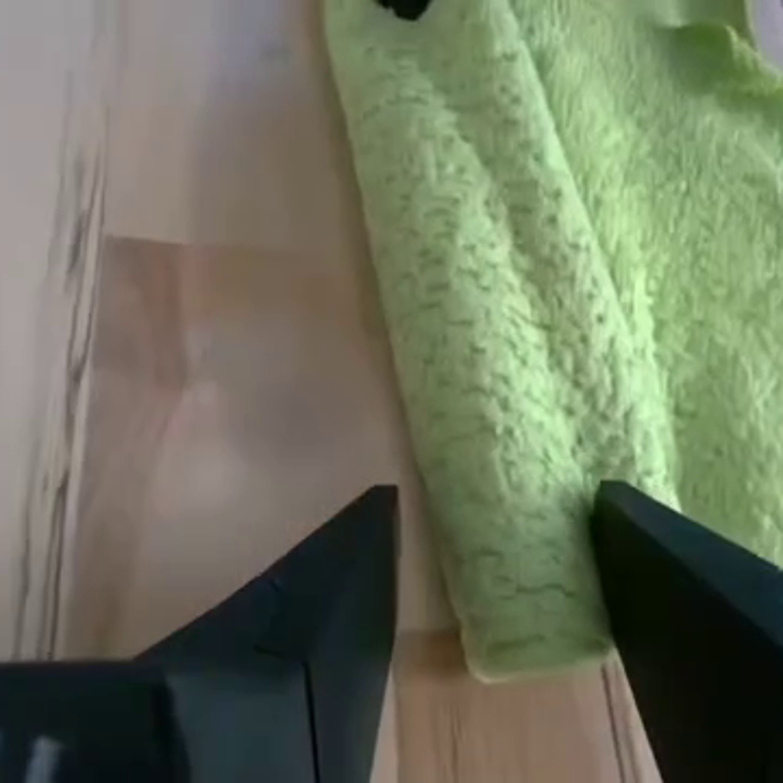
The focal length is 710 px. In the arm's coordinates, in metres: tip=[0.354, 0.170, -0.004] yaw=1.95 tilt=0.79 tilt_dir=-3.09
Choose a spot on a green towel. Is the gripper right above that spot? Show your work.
Green towel: at (612, 94)
Spot straight below the gripper: (504, 513)
Offset right in the image ≈ 0.030 m
Offset up in the image ≈ 0.098 m
Image right, in the arm's axes = (cos(yaw), sin(yaw)) = (cos(1.95), sin(1.95)) = (-0.370, 0.929)
Image up, in the arm's axes = (-sin(yaw), cos(yaw)) = (-0.929, -0.370)
Move = offset right × image right + offset up × image up = 0.030 × (-0.370, 0.929) + 0.098 × (-0.929, -0.370) = (-0.102, -0.008) m
New position = tip + move = (0.354, 0.170) + (-0.102, -0.008) = (0.252, 0.162) m
Length of the move = √((-0.102)² + (-0.008)²) = 0.102 m
Lined up (within 0.02 m)? 0.102 ≥ 0.02, so no
